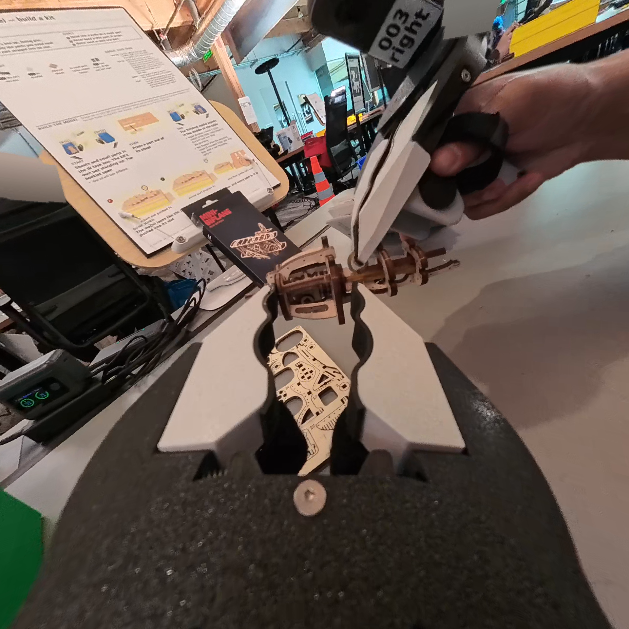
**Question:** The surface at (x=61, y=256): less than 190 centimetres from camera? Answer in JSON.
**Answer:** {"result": true}

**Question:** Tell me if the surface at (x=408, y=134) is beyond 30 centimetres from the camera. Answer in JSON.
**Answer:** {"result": false}

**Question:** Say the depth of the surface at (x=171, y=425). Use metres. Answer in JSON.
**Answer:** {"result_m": 0.067}

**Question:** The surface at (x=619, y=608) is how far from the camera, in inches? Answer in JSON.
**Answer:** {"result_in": 3.8}

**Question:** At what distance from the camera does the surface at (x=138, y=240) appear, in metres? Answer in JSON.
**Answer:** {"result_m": 0.390}

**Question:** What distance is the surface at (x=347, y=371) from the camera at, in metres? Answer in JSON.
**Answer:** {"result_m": 0.243}

